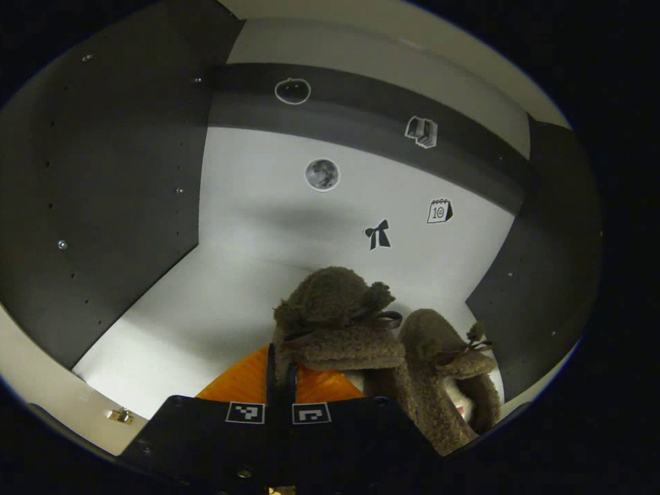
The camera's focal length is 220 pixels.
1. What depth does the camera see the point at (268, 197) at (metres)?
0.268 metres
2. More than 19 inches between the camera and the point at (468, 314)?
no
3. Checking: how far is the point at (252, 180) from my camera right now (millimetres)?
254 millimetres
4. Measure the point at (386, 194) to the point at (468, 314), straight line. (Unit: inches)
11.1 inches
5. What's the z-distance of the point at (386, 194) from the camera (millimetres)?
266 millimetres
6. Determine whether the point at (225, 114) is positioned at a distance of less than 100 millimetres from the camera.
no
